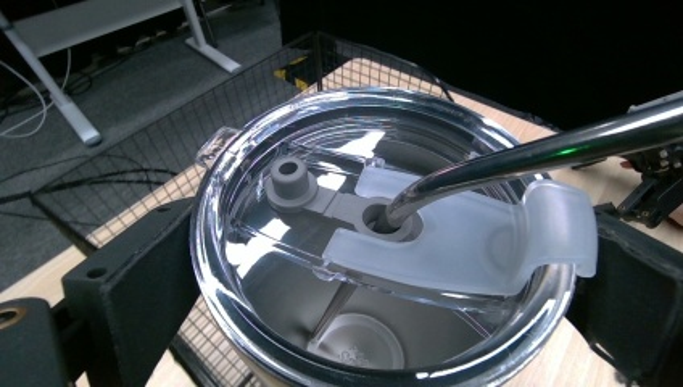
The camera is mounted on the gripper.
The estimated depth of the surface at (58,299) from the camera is 37.8 centimeters.
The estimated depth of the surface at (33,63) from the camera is 149.6 centimeters.
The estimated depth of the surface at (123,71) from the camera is 190.5 centimeters.
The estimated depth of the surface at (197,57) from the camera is 197.5 centimeters.
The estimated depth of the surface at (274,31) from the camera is 214.9 centimeters.
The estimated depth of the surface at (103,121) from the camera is 162.1 centimeters.
